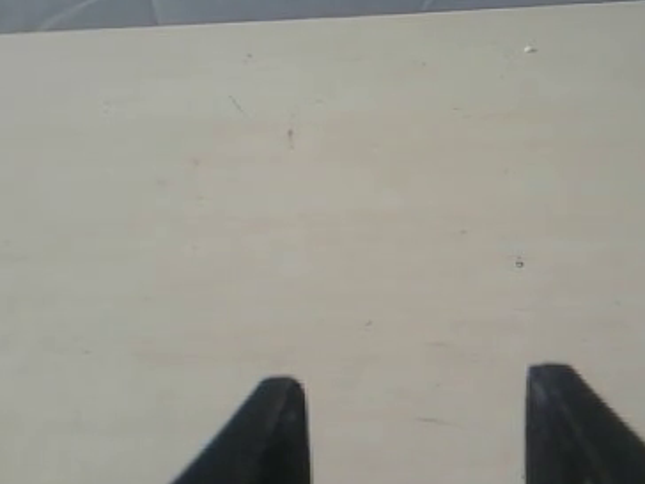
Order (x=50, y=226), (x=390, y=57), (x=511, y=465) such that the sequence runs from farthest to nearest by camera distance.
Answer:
1. (x=390, y=57)
2. (x=50, y=226)
3. (x=511, y=465)

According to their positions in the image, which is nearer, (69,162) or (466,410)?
(466,410)

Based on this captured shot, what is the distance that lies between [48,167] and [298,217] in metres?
0.151

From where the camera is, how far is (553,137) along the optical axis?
1.549ft

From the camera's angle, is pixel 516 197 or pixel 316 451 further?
pixel 516 197

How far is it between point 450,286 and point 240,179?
0.462ft

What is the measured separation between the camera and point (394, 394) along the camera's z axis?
34.0 centimetres

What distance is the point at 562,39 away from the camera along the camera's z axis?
569 millimetres

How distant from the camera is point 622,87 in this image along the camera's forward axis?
0.509 metres

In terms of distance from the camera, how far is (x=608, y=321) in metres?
0.356

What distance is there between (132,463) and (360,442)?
0.270ft

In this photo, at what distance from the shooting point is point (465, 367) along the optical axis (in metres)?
0.346

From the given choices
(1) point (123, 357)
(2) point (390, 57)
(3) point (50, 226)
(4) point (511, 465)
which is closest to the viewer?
(4) point (511, 465)

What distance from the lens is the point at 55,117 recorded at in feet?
1.771

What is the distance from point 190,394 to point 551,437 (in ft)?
0.887

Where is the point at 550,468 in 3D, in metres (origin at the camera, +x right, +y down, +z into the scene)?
(0.026, 0.026, 0.098)

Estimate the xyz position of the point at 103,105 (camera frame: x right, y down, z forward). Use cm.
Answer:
(-13.3, -8.4, 54.7)

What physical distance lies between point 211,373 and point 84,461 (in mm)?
56

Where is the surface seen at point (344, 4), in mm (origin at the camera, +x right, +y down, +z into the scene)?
(18, -192, 698)

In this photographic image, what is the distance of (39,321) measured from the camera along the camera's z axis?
39.6 centimetres

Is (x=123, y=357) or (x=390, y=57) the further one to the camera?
(x=390, y=57)

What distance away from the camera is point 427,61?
0.559 metres

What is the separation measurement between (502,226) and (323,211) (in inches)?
3.52
